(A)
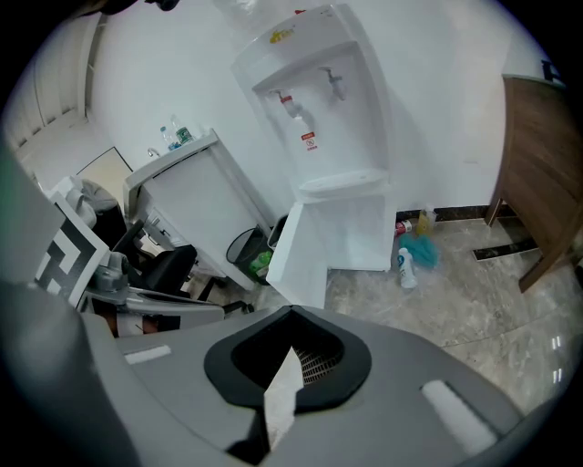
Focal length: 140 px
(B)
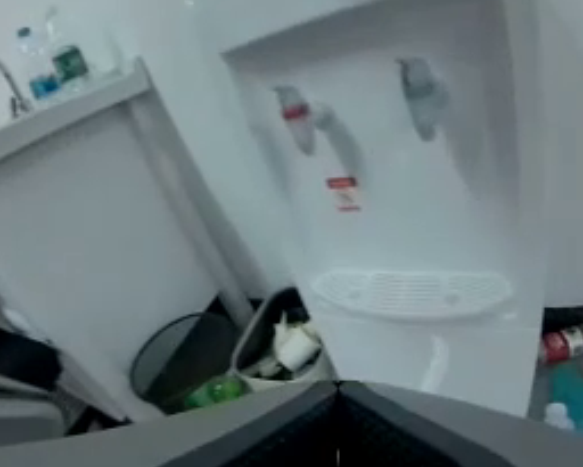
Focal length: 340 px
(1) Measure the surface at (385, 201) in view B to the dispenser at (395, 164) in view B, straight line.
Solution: around 4.4 cm
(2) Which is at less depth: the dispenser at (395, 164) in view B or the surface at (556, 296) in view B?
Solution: the dispenser at (395, 164) in view B
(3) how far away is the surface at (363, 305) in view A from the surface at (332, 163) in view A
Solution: around 51.9 cm
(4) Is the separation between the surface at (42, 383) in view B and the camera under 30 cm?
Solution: no
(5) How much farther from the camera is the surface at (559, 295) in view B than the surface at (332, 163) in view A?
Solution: 24.6 cm
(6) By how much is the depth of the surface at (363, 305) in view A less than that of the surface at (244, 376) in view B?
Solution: 17.0 cm
